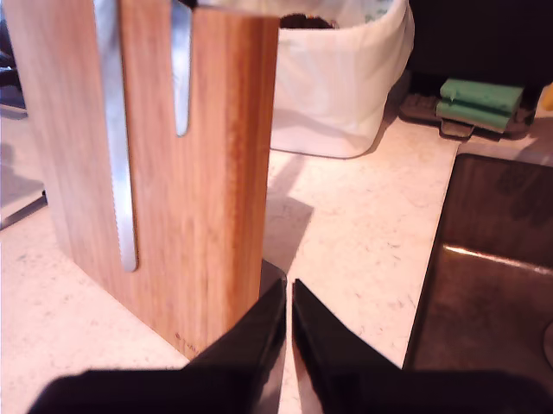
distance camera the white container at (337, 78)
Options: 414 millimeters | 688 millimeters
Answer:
414 millimeters
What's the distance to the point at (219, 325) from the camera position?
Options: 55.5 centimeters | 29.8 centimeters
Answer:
29.8 centimeters
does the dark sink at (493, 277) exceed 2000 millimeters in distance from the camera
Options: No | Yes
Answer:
No
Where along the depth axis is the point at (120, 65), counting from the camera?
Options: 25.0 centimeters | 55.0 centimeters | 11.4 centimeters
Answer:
25.0 centimeters
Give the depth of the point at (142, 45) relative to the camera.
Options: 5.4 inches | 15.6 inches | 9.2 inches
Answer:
9.2 inches
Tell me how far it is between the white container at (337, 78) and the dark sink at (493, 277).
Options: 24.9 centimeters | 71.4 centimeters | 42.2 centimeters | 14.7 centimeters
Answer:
42.2 centimeters
